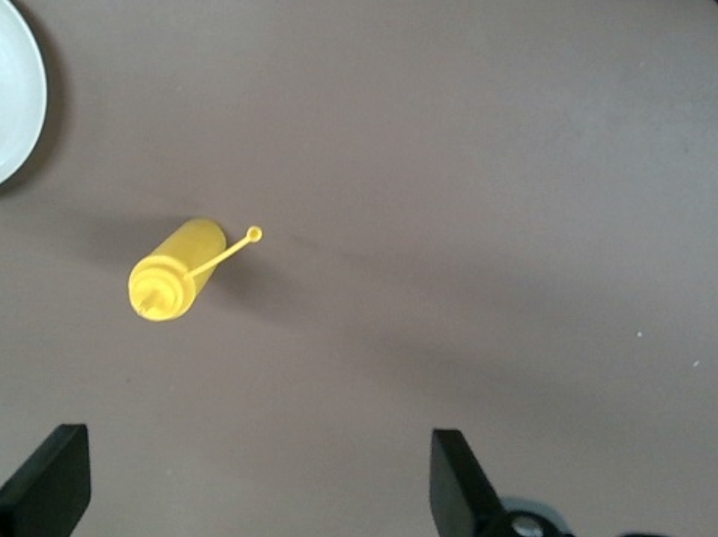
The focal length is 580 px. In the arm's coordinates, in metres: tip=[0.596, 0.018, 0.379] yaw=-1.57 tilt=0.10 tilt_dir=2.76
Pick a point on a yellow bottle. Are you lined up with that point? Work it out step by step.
Yellow bottle: pixel (178, 273)
Going straight down, the gripper lands at: (303, 208)
Error right in the picture ≈ -0.084 m
Error up in the picture ≈ -0.021 m
Picture right, in the arm's axes = (cos(yaw), sin(yaw)) = (cos(-1.57), sin(-1.57)) = (0.001, -1.000)
Picture up, in the arm's axes = (-sin(yaw), cos(yaw)) = (1.000, 0.001)
Move = error right × picture right + error up × picture up = -0.084 × (0.001, -1.000) + (-0.021) × (1.000, 0.001) = (-0.021, 0.084) m
Goal = tip + move = (0.596, 0.018) + (-0.021, 0.084) = (0.575, 0.102) m
Distance to move = √((-0.021)² + 0.084²) = 0.087 m
Lined up (within 0.02 m)? 0.087 ≥ 0.02, so no
